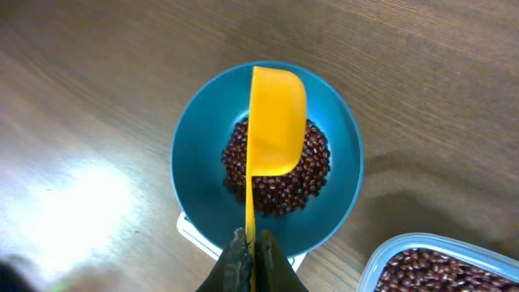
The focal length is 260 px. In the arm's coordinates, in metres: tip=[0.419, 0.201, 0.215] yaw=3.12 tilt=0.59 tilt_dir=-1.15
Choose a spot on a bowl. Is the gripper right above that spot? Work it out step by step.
Bowl: pixel (302, 228)
Going straight down, the gripper lands at: (307, 197)
Gap right in the image: about -0.002 m
Gap up in the image: about -0.026 m
Image right, in the arm's axes = (cos(yaw), sin(yaw)) = (cos(3.12), sin(3.12)) = (-1.000, 0.022)
Image up, in the arm's axes = (-sin(yaw), cos(yaw)) = (-0.022, -1.000)
Move = gap right * image right + gap up * image up = -0.002 * (-1.000, 0.022) + (-0.026) * (-0.022, -1.000) = (0.003, 0.026) m
Goal = tip + move = (0.419, 0.201) + (0.003, 0.026) = (0.422, 0.227) m
Distance to move = sqrt(0.003^2 + 0.026^2) = 0.026 m
Lined up (within 0.02 m)? 0.026 >= 0.02, so no
